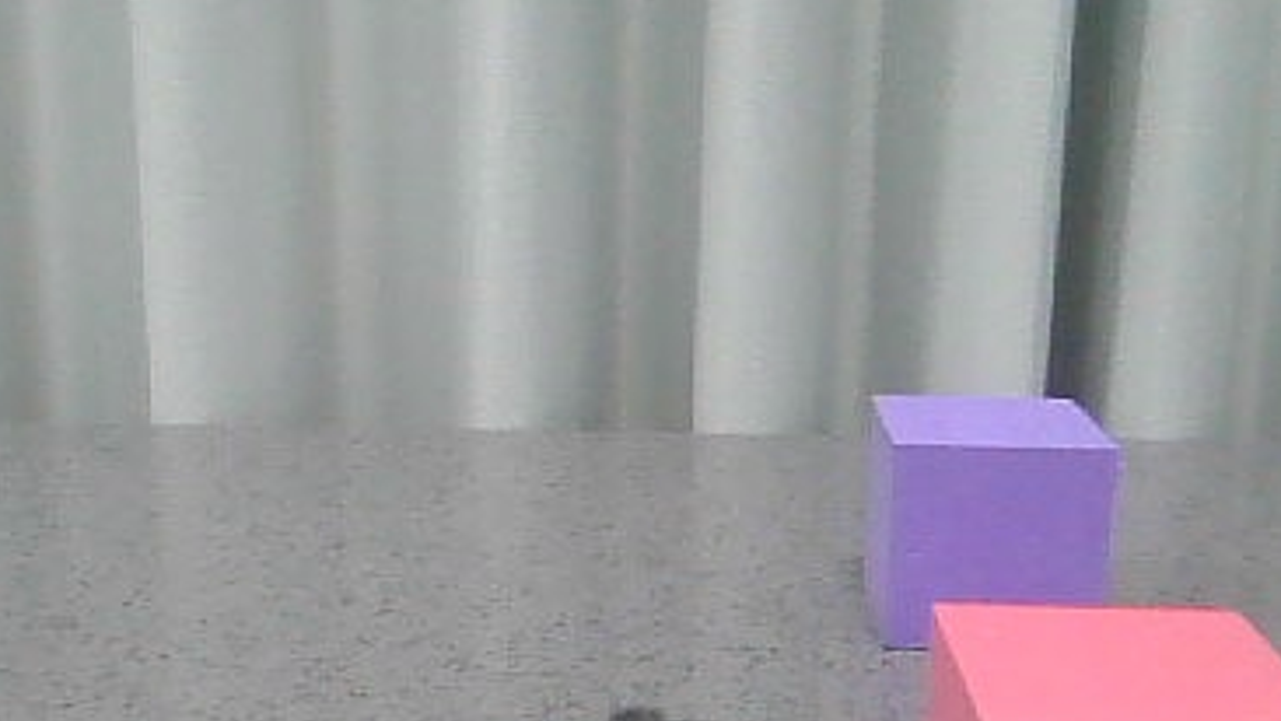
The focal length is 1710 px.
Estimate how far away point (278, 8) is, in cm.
69.3
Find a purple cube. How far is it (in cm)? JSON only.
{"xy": [992, 491], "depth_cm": 46.7}
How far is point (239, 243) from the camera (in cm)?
70.9
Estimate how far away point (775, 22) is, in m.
0.673
